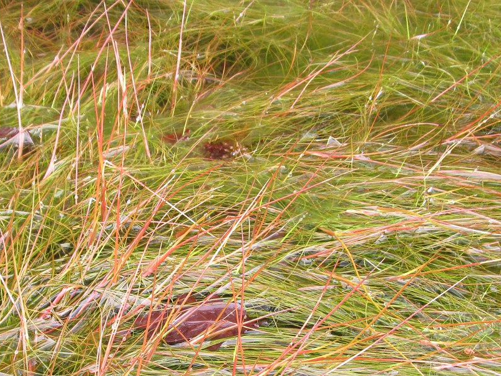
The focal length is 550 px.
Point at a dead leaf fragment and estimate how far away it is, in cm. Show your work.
Pixel: (196, 322)
Endpoints: (135, 325), (251, 322)
Apparent span = sqrt((251 - 135)^2 + (325 - 322)^2) = 116 px
True span ≈ 8.0 cm
Distance = focal length * true span / apparent span = 550 * 8.0 / 116 = 37.9 cm
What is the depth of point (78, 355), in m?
0.36
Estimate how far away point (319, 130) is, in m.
0.48
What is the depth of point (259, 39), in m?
0.54
